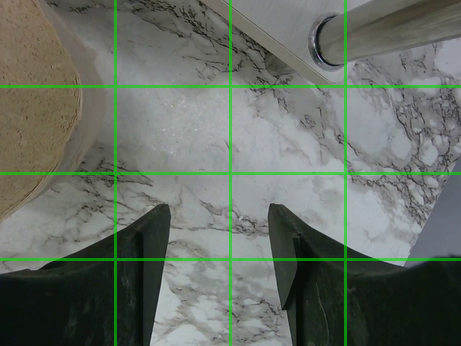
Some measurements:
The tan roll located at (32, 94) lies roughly 9.3cm from the fingertips.
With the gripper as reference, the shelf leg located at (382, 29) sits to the right.
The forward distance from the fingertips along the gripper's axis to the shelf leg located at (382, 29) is 3.9cm.
